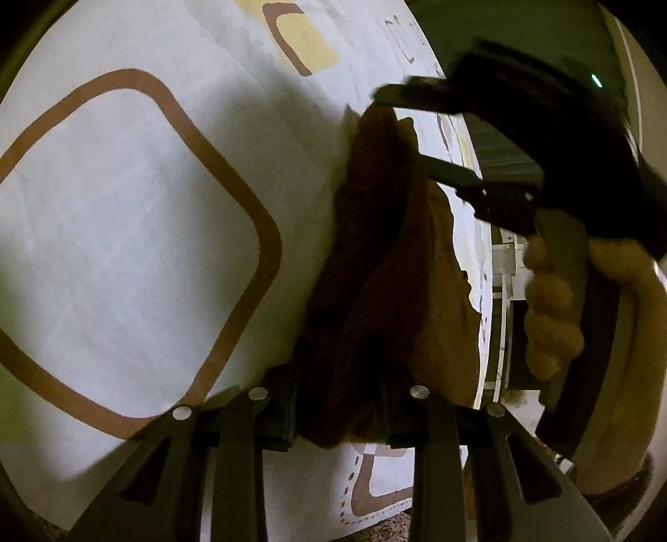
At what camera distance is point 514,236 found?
2.053 m

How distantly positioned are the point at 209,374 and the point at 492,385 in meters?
2.067

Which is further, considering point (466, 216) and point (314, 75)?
point (466, 216)

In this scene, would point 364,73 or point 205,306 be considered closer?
point 205,306

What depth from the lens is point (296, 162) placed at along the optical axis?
0.366 ft

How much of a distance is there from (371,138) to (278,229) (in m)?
0.090

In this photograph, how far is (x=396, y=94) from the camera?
0.109m

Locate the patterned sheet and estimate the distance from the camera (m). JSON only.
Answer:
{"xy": [124, 208], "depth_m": 0.053}

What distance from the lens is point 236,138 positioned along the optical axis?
0.085 metres

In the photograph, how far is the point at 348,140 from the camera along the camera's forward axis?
0.149m

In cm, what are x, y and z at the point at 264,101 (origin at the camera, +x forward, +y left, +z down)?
(9.5, 3.4, -8.3)

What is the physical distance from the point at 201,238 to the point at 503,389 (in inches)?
88.32

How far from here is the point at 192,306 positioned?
7.2 cm

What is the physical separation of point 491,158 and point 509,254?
3.987 feet

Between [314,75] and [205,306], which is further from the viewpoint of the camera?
[314,75]

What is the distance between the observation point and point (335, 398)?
9.6cm

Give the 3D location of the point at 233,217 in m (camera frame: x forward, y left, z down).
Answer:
(0.085, 0.037, -0.023)

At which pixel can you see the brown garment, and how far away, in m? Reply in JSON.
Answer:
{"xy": [375, 267], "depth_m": 0.127}

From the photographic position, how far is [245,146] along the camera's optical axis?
0.089 metres
